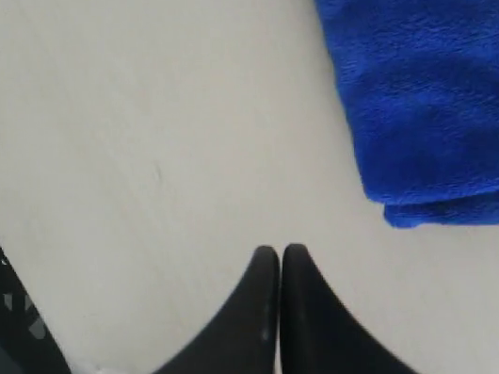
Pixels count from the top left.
> Euclidean distance, fingertips → the blue cloth at (x=437, y=80)? [cm] Roughly is fine.
~9 centimeters
